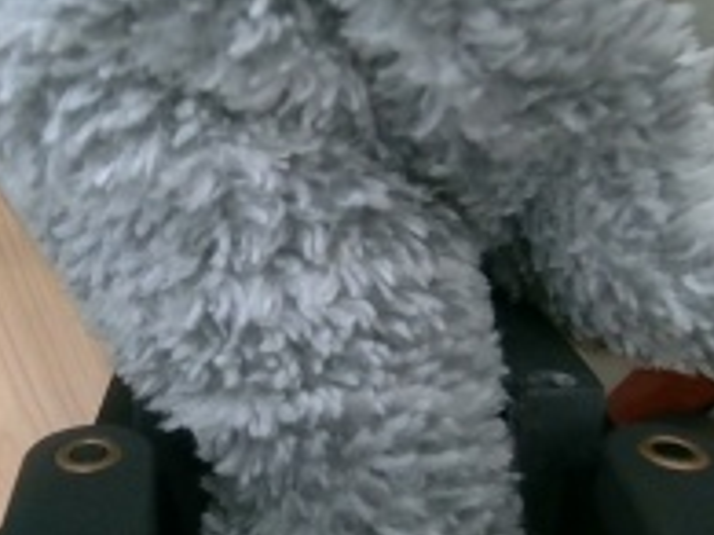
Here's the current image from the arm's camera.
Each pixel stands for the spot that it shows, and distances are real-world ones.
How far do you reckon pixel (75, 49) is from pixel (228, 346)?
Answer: 29 mm
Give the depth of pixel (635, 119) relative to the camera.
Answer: 77 mm
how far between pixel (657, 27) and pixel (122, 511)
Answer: 62 mm
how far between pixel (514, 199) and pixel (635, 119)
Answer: 13 mm
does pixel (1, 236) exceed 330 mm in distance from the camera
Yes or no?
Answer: no
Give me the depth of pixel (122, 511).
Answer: 64 mm
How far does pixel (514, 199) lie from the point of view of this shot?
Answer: 82 mm
